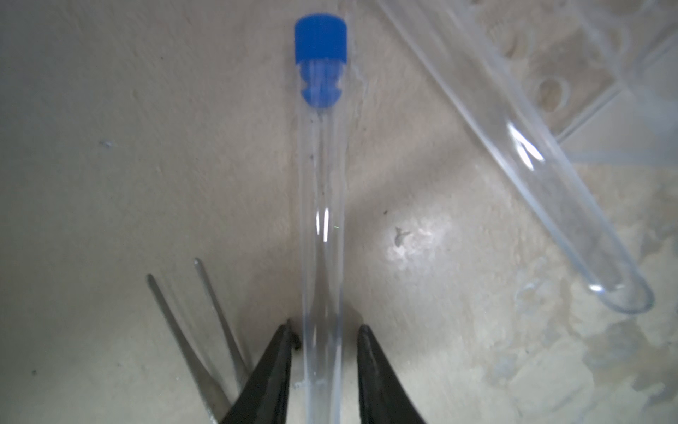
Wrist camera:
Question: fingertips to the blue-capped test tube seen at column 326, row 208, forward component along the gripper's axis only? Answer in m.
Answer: 0.015m

